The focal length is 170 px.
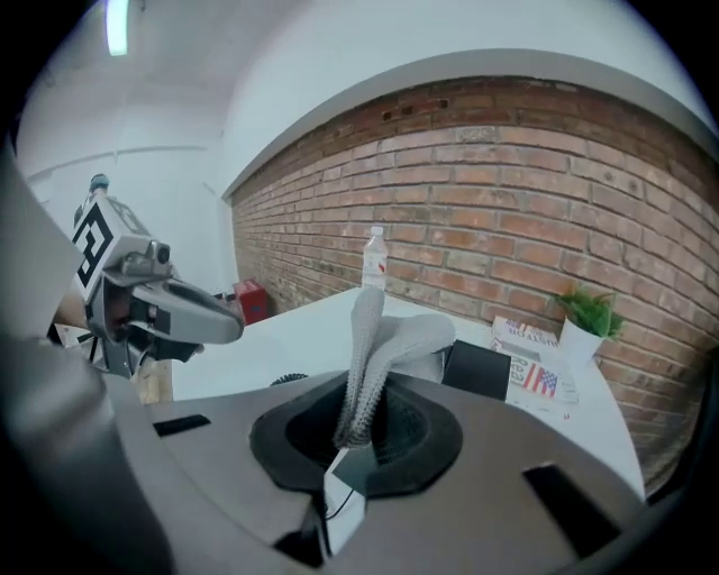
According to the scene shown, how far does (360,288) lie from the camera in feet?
2.162

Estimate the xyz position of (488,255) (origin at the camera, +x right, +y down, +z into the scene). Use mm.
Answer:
(331, -80, 375)

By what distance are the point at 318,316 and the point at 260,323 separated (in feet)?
0.495

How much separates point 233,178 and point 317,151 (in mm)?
1132

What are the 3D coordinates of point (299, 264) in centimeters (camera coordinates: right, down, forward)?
(-35.2, -12.7, 94.7)

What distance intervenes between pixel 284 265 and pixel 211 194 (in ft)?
6.291

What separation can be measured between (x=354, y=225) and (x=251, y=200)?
132.1 centimetres

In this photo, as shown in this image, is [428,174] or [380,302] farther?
[428,174]

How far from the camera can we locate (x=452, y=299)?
1.508 ft

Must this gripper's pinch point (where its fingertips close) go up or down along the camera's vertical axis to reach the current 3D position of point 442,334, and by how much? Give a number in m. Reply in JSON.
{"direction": "up", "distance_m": 0.022}

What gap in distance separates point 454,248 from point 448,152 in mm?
276

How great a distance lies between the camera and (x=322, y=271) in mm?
815

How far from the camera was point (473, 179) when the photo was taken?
13.80 inches

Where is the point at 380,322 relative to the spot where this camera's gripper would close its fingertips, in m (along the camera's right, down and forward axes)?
(0.021, -0.028, 0.008)

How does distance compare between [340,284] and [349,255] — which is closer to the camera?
[349,255]

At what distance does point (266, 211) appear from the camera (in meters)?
1.117

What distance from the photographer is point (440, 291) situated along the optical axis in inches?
18.79

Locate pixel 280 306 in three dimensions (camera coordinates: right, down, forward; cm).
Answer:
(-63.9, 15.7, 127.9)

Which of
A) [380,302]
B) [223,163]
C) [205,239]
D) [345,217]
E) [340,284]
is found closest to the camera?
[380,302]

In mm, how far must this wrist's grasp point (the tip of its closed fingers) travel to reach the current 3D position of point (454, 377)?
127

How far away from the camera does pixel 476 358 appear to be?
163 mm

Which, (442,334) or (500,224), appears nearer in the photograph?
(442,334)

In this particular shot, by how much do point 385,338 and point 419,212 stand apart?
1.551ft

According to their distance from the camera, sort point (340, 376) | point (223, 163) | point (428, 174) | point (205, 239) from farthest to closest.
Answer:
point (205, 239) > point (223, 163) > point (428, 174) > point (340, 376)

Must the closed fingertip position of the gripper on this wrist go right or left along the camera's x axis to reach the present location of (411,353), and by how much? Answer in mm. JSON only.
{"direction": "right", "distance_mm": 36}

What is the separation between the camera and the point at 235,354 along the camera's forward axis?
273mm

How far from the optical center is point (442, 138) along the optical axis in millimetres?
363
